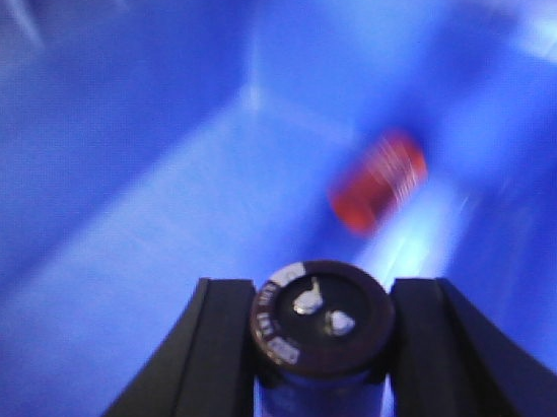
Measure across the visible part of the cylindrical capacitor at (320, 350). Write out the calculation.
True size ≈ 2.2 cm
Opposite edges: (259, 350), (386, 350)
Apparent size = 386 - 259 = 127 px
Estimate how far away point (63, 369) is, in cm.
29.1
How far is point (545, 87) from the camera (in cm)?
34.4
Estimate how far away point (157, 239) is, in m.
0.351
